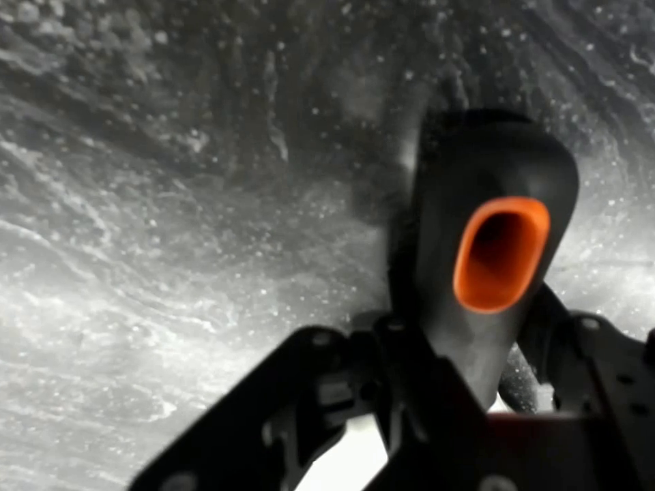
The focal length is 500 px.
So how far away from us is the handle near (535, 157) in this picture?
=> 112 mm
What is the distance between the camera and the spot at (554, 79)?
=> 119 mm
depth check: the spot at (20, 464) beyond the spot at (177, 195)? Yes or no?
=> Yes
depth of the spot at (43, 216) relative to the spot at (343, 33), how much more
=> 53 mm
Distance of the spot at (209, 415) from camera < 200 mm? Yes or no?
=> Yes
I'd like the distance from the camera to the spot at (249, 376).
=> 106 mm
